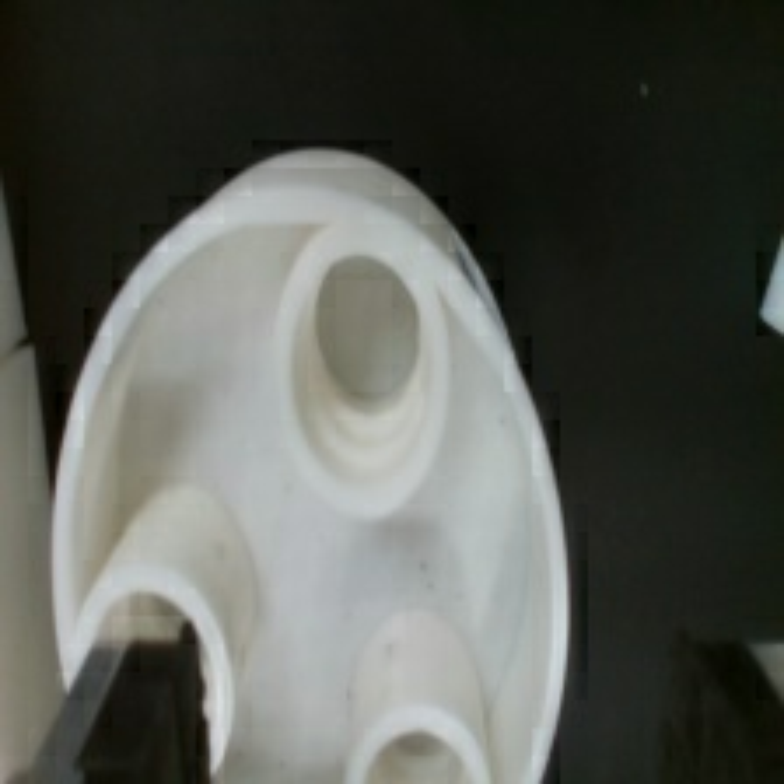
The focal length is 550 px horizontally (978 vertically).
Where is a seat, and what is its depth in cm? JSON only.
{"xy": [316, 526], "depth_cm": 12.7}
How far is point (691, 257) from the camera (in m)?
0.126
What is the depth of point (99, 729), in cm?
6.8
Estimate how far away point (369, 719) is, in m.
0.117
